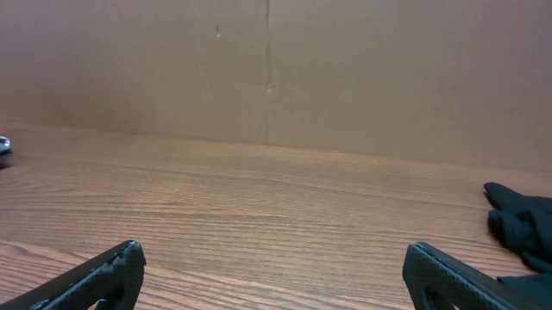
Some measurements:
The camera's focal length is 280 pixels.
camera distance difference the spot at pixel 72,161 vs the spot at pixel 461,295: 48.2 centimetres
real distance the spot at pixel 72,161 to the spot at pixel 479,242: 71.0 centimetres
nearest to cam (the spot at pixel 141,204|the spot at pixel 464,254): the spot at pixel 464,254
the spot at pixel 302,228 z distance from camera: 39.3 centimetres
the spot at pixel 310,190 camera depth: 48.2 centimetres
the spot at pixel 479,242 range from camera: 37.6 centimetres
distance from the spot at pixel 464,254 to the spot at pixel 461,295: 36.2 centimetres
